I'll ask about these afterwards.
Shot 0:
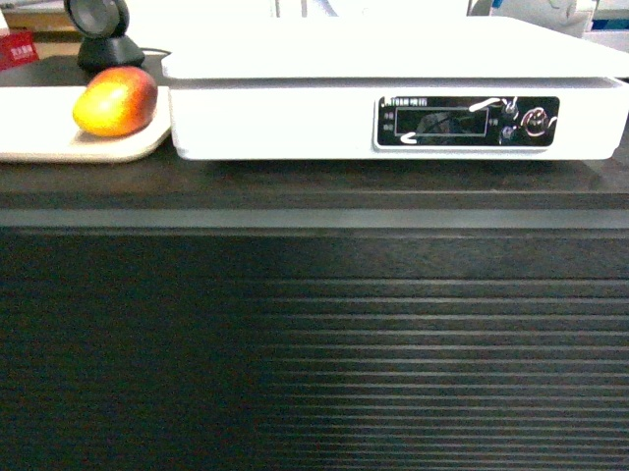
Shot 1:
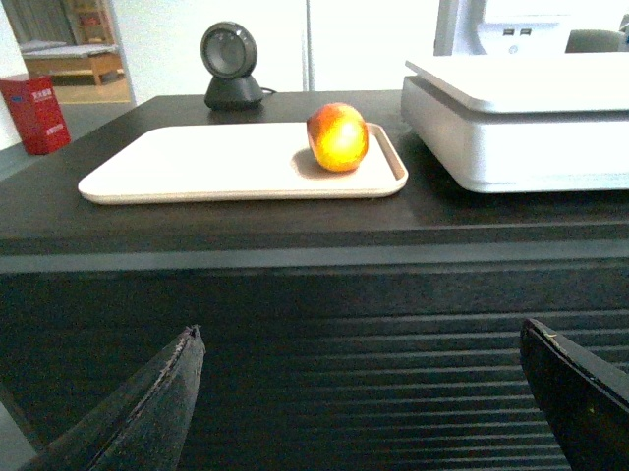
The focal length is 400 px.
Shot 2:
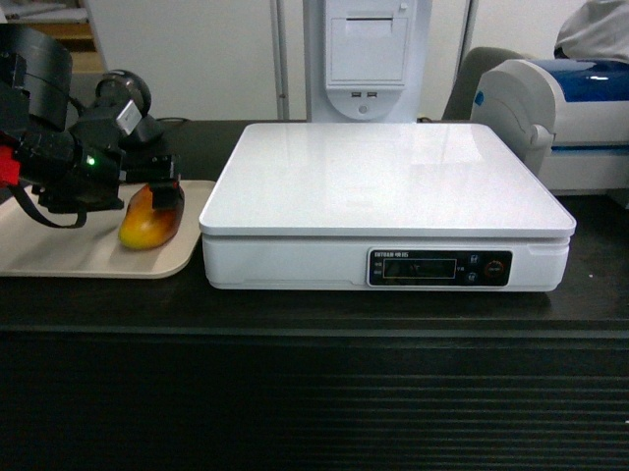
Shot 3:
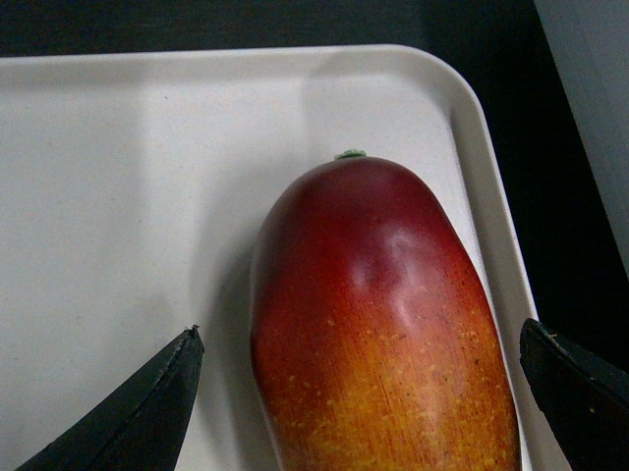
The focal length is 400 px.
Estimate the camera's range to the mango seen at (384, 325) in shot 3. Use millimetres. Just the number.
75

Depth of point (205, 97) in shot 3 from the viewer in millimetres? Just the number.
145

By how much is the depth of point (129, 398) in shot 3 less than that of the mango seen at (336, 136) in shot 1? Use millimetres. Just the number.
300

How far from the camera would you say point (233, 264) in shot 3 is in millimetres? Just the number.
131

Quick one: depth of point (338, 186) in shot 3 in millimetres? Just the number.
91

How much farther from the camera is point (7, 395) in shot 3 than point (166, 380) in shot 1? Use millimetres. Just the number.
35

